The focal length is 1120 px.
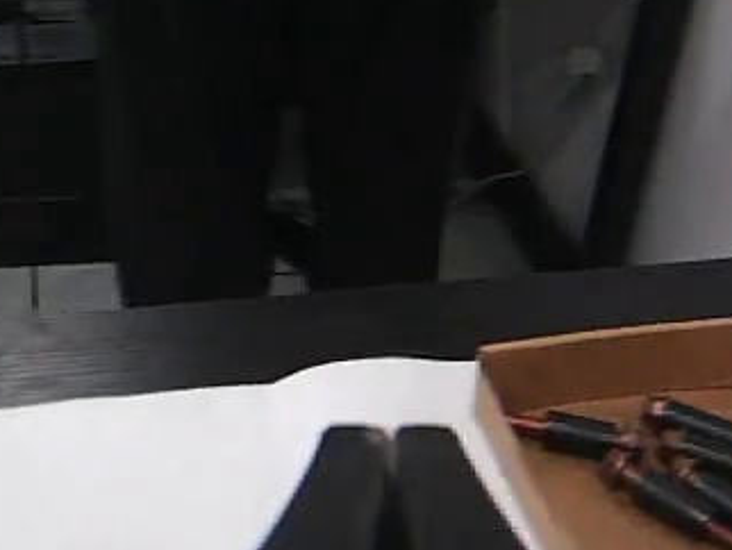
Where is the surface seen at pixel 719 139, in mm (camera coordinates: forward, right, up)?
(1446, 457, 175)

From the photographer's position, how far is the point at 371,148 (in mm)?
976

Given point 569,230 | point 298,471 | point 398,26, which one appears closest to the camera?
point 298,471

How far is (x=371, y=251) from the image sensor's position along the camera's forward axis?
1.047 metres

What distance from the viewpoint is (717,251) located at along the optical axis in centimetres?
149.2

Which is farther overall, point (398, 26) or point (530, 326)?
point (398, 26)

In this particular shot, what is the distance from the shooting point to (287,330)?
61.4 centimetres

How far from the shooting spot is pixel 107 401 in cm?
55.3

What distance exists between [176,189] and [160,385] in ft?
1.375

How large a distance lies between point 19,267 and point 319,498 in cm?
182.0

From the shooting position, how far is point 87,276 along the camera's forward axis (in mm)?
1827

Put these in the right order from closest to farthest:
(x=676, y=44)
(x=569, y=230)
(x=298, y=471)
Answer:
(x=298, y=471) < (x=676, y=44) < (x=569, y=230)

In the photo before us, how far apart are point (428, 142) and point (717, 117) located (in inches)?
24.18

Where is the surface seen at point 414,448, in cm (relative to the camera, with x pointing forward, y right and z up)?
(11.0, 0.5, -1.7)

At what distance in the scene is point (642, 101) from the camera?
154.5cm

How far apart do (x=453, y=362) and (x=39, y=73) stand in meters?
1.210

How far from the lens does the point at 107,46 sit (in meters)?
0.905

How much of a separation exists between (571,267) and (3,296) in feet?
2.975

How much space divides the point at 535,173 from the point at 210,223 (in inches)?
42.33

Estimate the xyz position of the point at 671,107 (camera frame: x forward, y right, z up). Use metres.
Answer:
(1.544, 0.424, 0.232)

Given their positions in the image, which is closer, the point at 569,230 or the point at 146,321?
the point at 146,321

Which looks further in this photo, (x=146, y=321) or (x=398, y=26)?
(x=398, y=26)

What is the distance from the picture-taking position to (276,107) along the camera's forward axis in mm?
959
